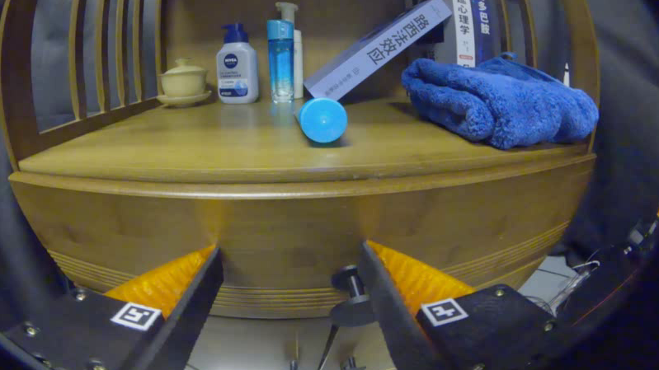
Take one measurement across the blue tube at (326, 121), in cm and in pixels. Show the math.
Actual size: about 3.2 cm
Opposite edges: (298, 121), (347, 121)
Apparent size = 347 - 298 = 49 px
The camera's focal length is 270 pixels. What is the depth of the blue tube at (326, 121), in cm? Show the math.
Distance from the camera = focal length * actual size / apparent size = 270 * 3.2 / 49 = 17.6 cm
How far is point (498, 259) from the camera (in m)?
0.161
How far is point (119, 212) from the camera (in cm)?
13.1
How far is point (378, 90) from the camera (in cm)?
48.6
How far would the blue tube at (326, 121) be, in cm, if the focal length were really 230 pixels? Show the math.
Distance from the camera = focal length * actual size / apparent size = 230 * 3.2 / 49 = 15.0 cm
